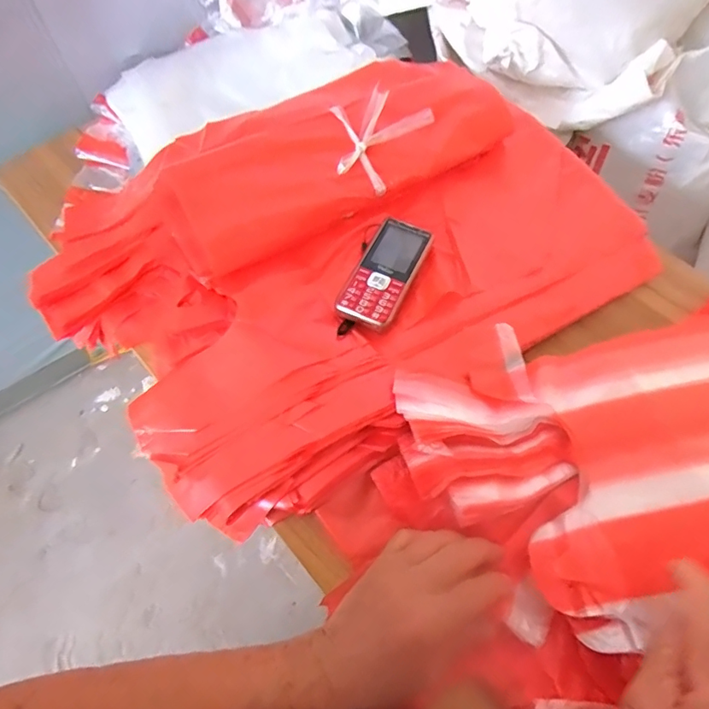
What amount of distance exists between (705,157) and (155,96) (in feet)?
2.188

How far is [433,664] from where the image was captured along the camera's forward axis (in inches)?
12.49

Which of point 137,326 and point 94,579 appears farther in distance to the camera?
point 94,579

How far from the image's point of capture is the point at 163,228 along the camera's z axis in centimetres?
47.7

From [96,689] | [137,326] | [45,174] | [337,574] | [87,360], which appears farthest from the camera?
[87,360]

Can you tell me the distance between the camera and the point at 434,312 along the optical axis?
0.449 metres

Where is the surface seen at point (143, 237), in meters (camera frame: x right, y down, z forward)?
(-0.210, -0.116, 0.481)

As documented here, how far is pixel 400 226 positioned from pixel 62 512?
72.7cm

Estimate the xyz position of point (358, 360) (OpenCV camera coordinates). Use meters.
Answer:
(0.003, 0.005, 0.423)

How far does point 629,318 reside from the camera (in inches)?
19.15

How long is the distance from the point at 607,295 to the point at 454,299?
0.534 ft

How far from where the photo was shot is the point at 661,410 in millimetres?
357

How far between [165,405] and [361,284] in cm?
20.5

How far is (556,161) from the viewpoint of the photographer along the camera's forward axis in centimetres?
52.9

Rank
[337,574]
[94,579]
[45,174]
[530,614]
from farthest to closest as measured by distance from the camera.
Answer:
[94,579], [45,174], [337,574], [530,614]

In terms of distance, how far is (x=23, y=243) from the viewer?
2.802 feet

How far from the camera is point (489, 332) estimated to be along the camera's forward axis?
0.444m

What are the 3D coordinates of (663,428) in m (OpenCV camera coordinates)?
(0.224, 0.054, 0.350)

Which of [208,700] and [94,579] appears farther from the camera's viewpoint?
[94,579]

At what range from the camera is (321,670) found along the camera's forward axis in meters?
0.306

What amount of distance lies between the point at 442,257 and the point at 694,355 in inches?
8.93

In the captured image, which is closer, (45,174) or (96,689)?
(96,689)

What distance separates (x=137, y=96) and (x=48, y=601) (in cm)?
75.2
